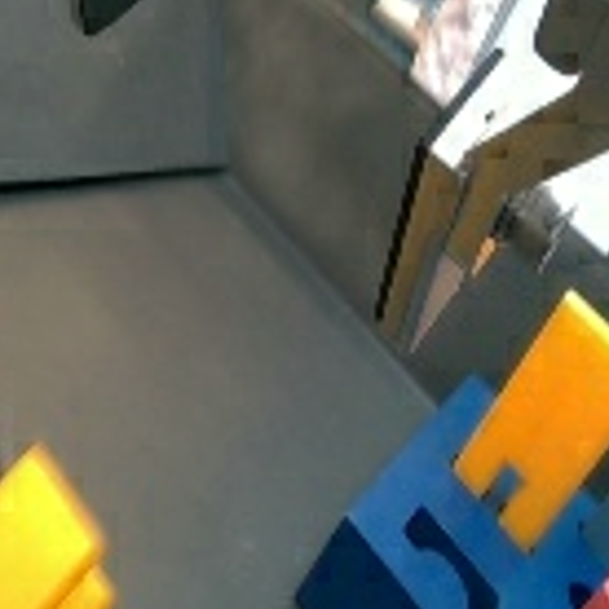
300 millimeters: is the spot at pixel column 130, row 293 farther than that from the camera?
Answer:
Yes.
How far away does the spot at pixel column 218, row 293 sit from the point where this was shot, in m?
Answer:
~0.504 meters.
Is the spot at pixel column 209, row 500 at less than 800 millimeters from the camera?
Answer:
Yes.
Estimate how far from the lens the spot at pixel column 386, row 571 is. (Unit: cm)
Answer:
~33.1 centimeters.
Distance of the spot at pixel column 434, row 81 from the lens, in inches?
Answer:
~24.2 inches.
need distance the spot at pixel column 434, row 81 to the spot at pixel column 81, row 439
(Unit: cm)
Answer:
~40.9 centimeters.
